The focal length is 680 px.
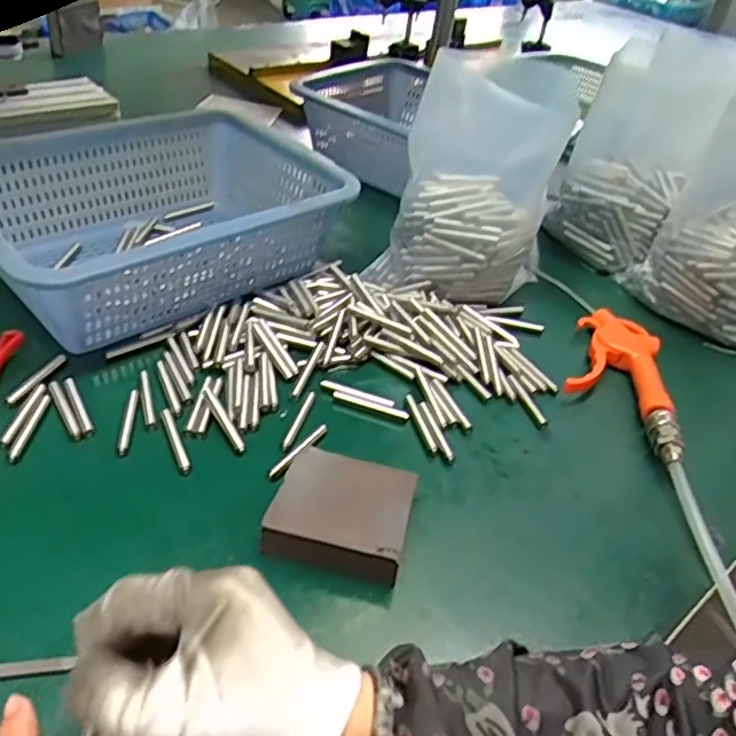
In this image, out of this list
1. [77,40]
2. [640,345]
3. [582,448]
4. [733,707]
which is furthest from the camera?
[77,40]

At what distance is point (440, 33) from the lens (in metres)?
1.16

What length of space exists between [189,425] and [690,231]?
0.48 meters

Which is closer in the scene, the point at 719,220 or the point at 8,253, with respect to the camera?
the point at 8,253

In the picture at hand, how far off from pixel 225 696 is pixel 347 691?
0.05 m

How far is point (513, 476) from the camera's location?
0.47 m

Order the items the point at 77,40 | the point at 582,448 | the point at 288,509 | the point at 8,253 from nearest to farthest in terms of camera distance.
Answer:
the point at 288,509 < the point at 8,253 < the point at 582,448 < the point at 77,40

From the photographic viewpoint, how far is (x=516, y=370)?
1.836ft

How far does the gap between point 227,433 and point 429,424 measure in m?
0.14

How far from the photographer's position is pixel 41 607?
36.6cm

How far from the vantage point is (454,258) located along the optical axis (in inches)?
23.60

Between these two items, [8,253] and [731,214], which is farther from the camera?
[731,214]

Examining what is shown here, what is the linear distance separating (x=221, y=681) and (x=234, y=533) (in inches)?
6.40

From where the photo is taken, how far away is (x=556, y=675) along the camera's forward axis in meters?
0.28

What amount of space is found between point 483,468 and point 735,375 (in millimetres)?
314

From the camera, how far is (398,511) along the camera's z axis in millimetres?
409

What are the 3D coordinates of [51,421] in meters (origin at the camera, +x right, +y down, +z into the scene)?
(-0.215, 0.036, 0.461)

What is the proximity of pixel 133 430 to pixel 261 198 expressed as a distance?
0.34 m

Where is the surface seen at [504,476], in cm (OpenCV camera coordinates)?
(9.5, 7.5, 47.0)

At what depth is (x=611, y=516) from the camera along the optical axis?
459mm

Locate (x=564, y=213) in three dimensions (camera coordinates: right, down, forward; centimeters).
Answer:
(21.3, -16.7, 73.8)

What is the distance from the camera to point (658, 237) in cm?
67.3
